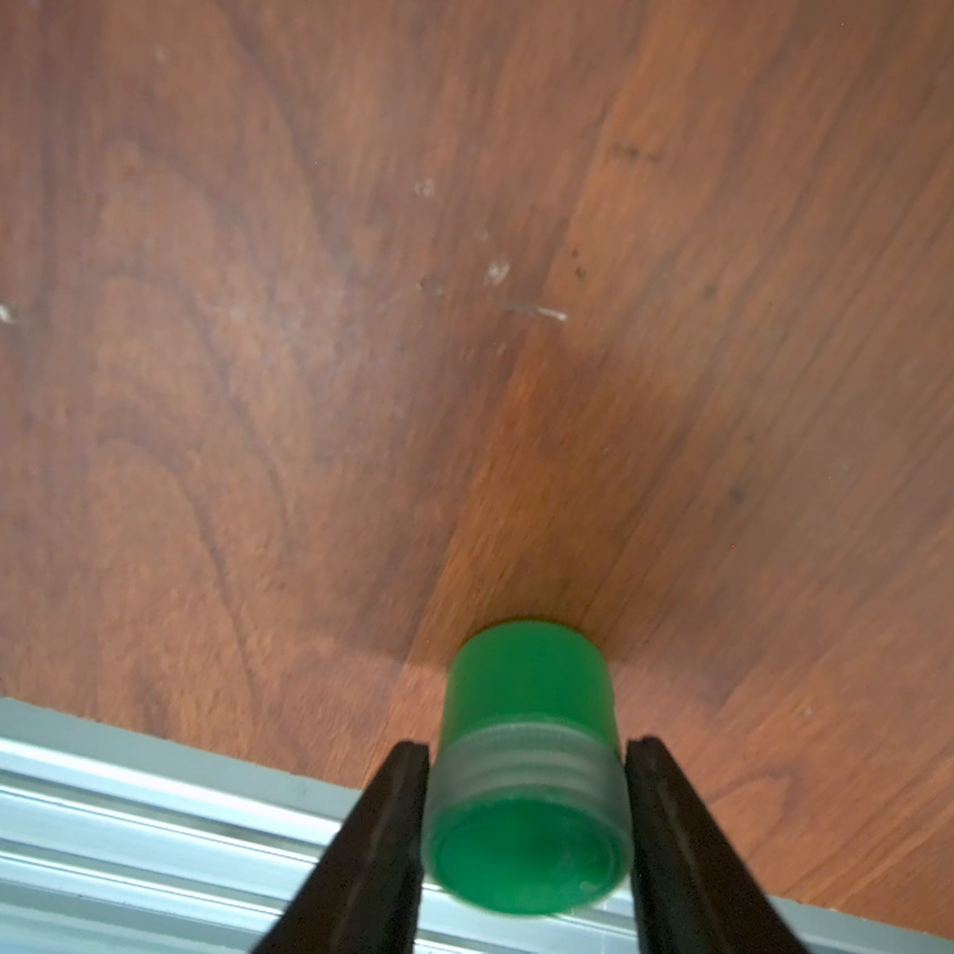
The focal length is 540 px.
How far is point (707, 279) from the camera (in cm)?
7.7
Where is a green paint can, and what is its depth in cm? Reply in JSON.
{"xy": [529, 703], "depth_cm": 8.9}
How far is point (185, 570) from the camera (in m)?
0.098
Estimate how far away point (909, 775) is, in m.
0.128
